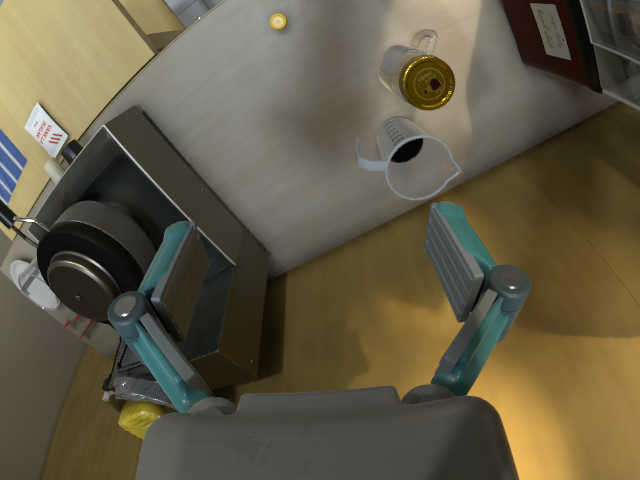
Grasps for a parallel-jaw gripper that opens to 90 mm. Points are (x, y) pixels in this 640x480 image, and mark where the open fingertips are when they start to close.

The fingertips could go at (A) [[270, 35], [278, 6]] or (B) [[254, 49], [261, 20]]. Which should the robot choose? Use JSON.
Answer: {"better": "A", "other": "misses"}

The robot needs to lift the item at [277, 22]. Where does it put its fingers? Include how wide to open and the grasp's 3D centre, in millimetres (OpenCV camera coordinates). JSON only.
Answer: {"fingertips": [[277, 37], [280, 6]], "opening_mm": 50, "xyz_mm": [-61, -325, 411]}

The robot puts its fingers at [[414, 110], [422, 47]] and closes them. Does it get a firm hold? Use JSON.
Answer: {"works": true}

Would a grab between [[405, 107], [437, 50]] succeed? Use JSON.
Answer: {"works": true}

